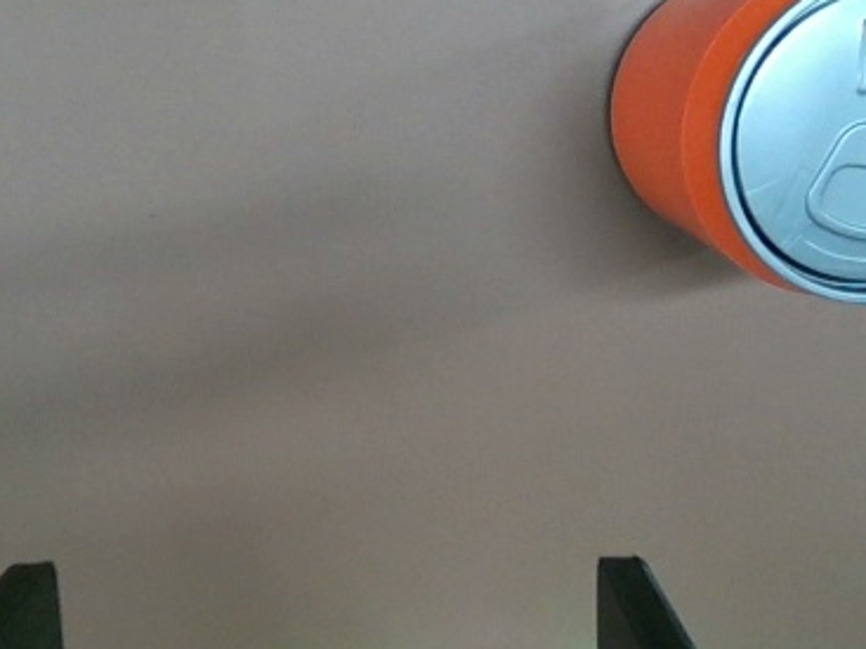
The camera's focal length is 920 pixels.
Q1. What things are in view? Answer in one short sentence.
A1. There is an orange can with a silver top on a plain grey-brown surface, and two dark gripper tips at the bottom edge.

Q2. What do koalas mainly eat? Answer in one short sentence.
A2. Koalas mainly eat eucalyptus leaves.

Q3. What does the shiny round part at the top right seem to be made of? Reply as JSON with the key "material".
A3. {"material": "metal"}

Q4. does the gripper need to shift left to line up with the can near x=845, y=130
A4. no

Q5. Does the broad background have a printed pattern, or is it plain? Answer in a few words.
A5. Plain, with soft shadows

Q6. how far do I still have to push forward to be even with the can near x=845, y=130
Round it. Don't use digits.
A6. twenty-eight centimetres

